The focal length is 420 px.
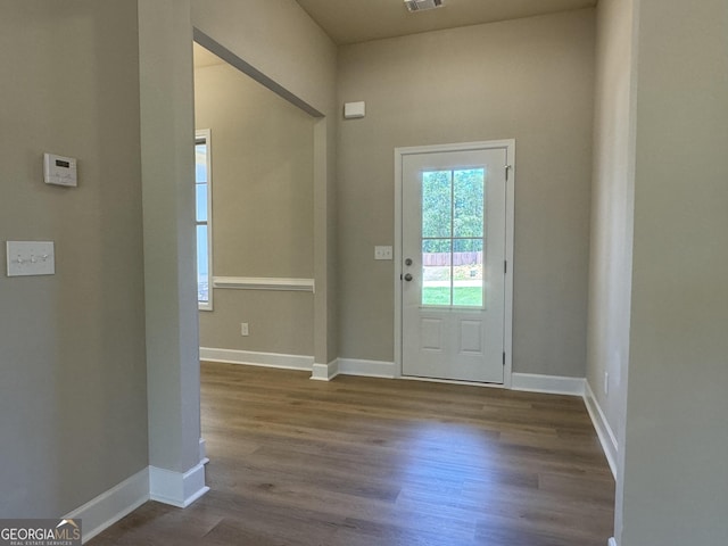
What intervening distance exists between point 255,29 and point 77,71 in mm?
1318

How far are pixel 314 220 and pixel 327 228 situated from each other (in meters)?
0.15

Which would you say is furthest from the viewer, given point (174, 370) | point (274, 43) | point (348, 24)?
point (348, 24)

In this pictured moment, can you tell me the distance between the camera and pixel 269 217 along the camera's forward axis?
13.5ft

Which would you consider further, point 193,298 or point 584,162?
point 584,162

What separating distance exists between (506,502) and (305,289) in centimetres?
259

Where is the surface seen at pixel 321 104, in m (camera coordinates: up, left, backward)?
(1.42, 0.36, -3.54)

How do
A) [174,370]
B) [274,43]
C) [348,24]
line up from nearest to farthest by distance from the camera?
[174,370] < [274,43] < [348,24]

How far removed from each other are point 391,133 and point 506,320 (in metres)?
1.89

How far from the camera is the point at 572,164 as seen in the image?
329cm

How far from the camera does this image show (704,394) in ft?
4.47

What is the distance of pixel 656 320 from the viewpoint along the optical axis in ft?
4.53

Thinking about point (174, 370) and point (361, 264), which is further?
point (361, 264)

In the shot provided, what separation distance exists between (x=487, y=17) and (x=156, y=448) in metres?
3.72

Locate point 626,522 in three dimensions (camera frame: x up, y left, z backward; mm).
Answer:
(-842, -884, -1420)

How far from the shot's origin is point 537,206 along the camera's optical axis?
3396 millimetres

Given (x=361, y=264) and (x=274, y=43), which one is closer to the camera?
(x=274, y=43)

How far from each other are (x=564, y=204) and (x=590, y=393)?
144 cm

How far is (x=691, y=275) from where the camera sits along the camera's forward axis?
4.44 feet

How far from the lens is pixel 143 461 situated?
1.96 m

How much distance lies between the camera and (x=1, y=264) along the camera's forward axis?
1.41m

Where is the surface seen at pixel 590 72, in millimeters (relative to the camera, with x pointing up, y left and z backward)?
(1538, -1738, -3227)

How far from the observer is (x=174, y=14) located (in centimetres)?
190
